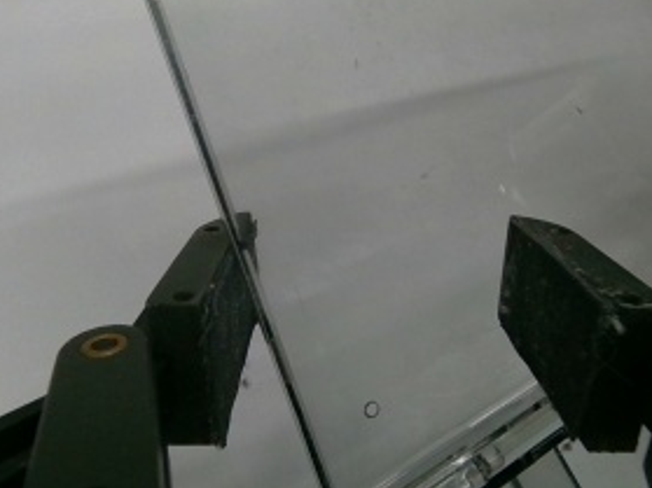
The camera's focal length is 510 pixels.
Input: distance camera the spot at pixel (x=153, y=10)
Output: roughly 7.0 inches
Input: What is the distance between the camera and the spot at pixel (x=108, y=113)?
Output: roughly 6.2 inches
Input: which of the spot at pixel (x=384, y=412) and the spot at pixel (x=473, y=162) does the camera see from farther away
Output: the spot at pixel (x=473, y=162)
